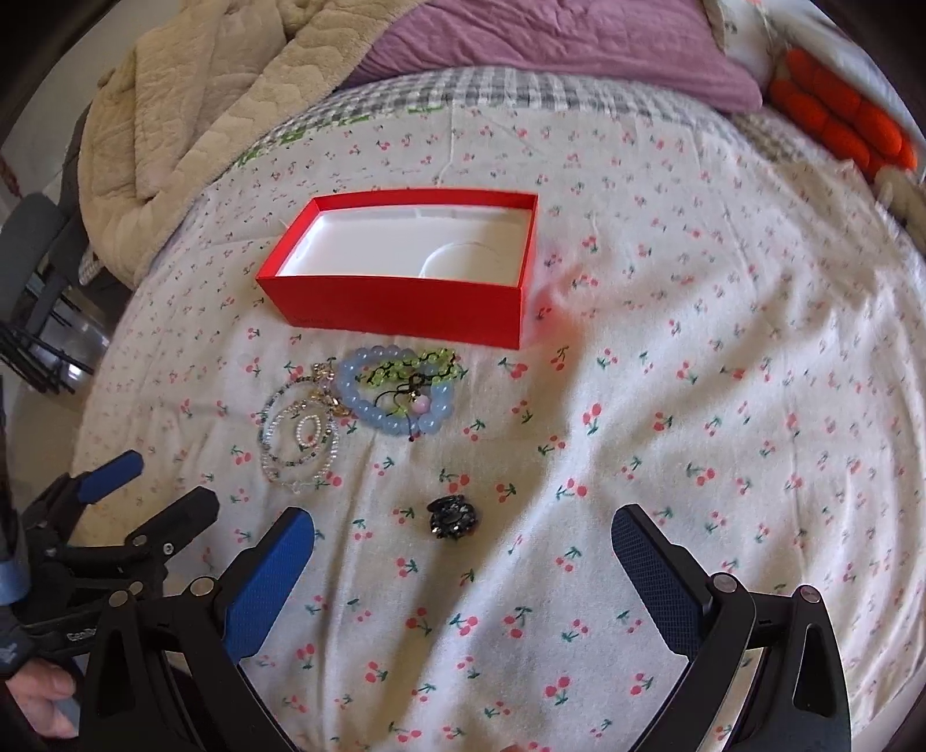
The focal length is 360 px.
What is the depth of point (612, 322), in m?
0.200
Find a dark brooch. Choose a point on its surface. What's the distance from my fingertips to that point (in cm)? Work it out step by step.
Where the fingertips would meet: pixel (467, 504), depth ≈ 12.9 cm
Dark brooch: pixel (452, 516), depth ≈ 17.2 cm
Forward = object depth − fingertip depth = 17.2 − 12.9 = 4.3 cm
Right of the fingertips ≈ -0.7 cm
Down from the fingertips ≈ 1.8 cm
Straight-line distance = √(forward² + right² + down²) = √(4.3² + (-0.7)² + 1.8²) = 4.7 cm
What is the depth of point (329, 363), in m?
0.233
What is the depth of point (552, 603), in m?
0.154
